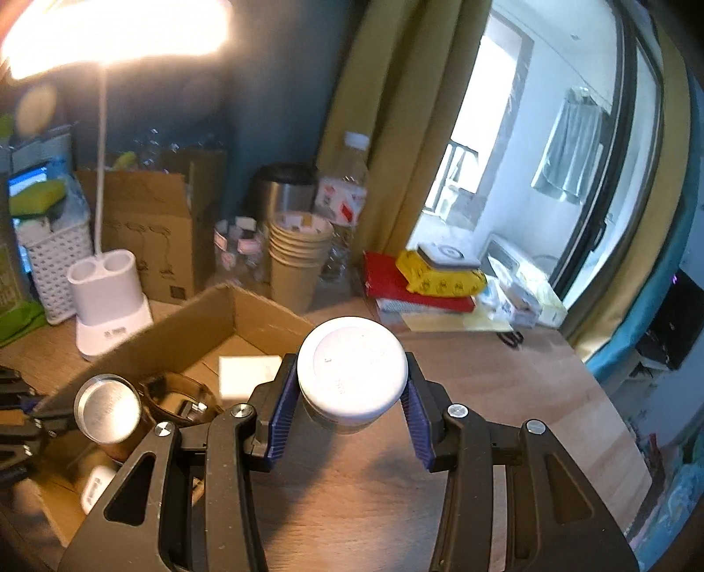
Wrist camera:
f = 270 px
<question>Now determine: the jar at x=351, y=374 or the box at x=194, y=326, which is farther from the camera?</question>
<answer>The box</answer>
<question>So how far away from us is point x=192, y=102 in this picture? A rough figure will do.</question>
<answer>24 centimeters</answer>
<question>Say how far point x=258, y=474 is from the box at x=194, y=326. A rough figure will do.</question>
<answer>14 centimeters</answer>
<question>What depth does the camera see point x=379, y=467 at? A rough figure will do.</question>
<answer>20 centimeters</answer>
<question>I need the actual distance from point x=480, y=220 to the jar at x=351, y=374, not the on-screen one. A rough figure will do.</question>
<answer>238 centimeters</answer>
<question>Which sits in front relative to the camera, point x=341, y=130 or point x=480, y=220?</question>
<answer>Point x=341, y=130</answer>
<question>Estimate the extra distance from the camera to point x=218, y=188 compared with point x=258, y=474. A rough figure will do.</question>
<answer>15 centimeters</answer>
